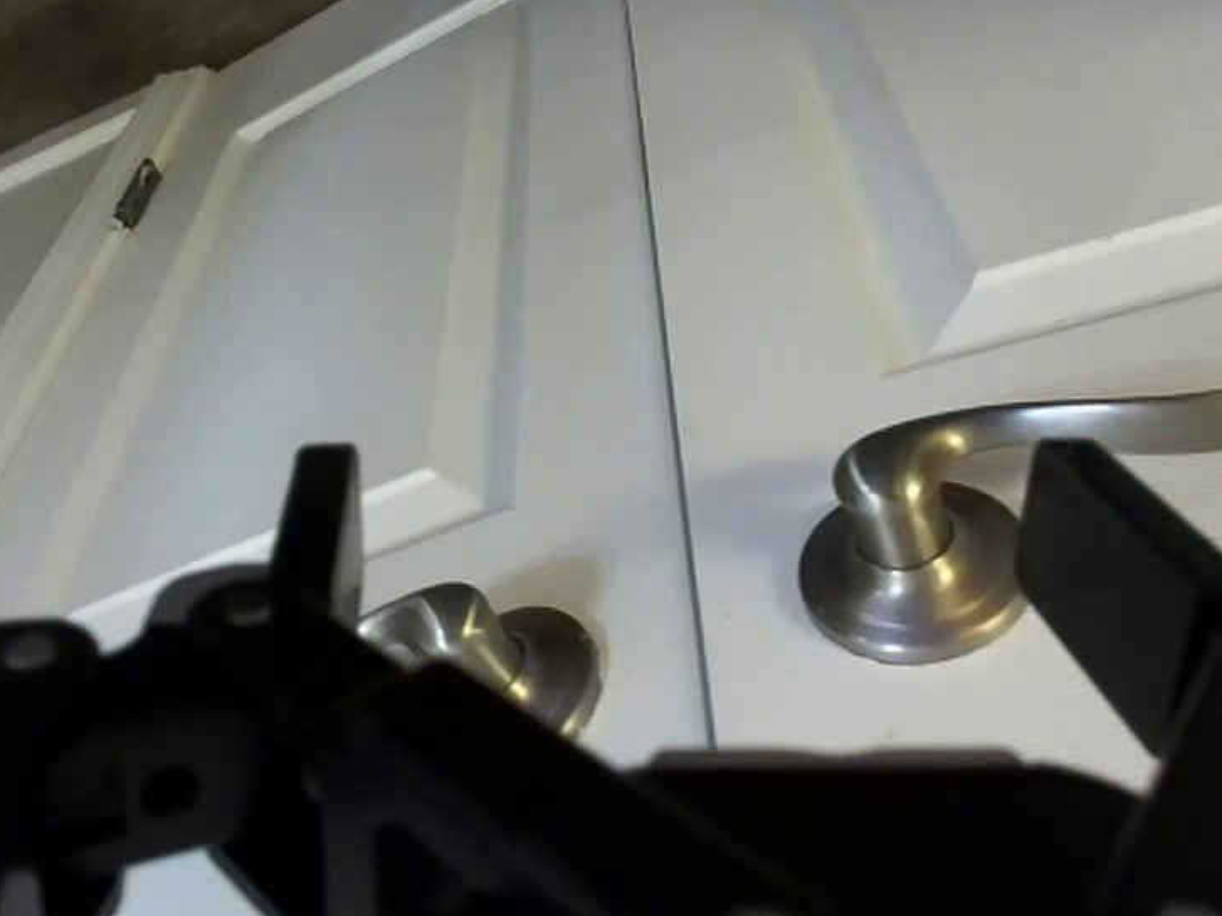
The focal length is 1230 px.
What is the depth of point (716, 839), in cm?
7.7
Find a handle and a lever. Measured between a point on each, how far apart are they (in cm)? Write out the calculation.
Handle: pixel (891, 471), depth ≈ 34.4 cm
Lever: pixel (525, 647), depth ≈ 40.2 cm
Gap in the image plane ≈ 11.7 cm
Depth gap = 40.2 − 34.4 = 5.8 cm
Total distance = √(gap in the image plane² + depth gap²) = √(11.7² + 5.8²) = 13.1 cm
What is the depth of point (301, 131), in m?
0.99
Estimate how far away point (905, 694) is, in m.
0.34
